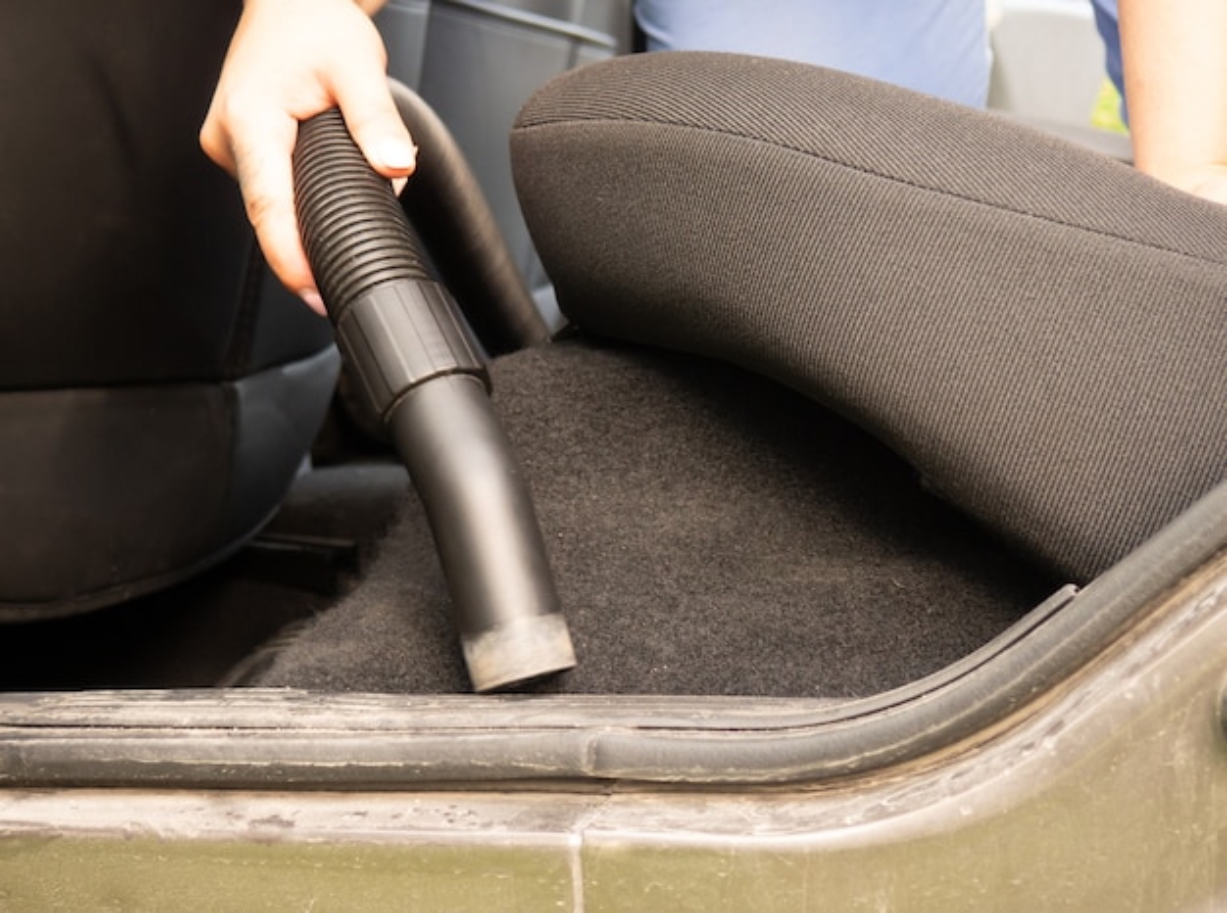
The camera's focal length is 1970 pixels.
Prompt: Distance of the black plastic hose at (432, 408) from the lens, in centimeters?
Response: Somewhere near 105 centimeters.

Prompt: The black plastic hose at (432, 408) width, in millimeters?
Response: Looks like 58 millimeters.

